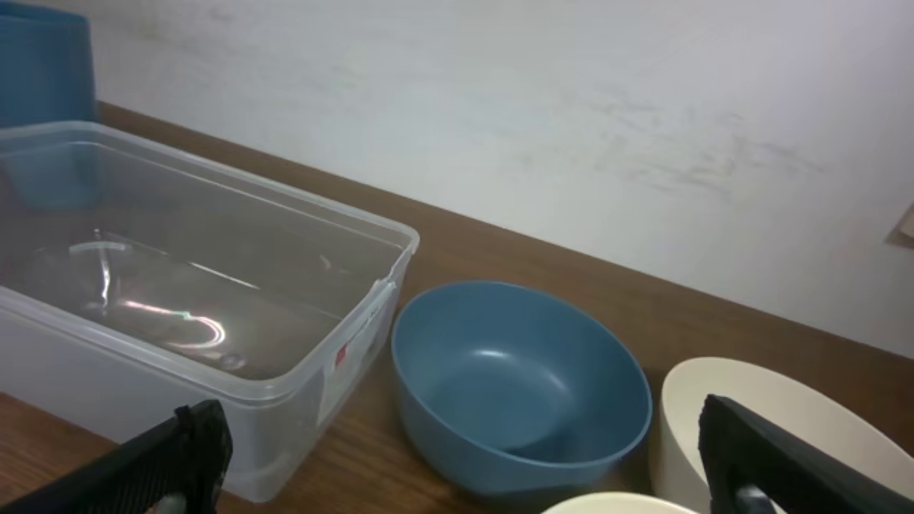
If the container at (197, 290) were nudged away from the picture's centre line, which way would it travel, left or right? left
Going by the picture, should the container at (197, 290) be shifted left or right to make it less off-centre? right
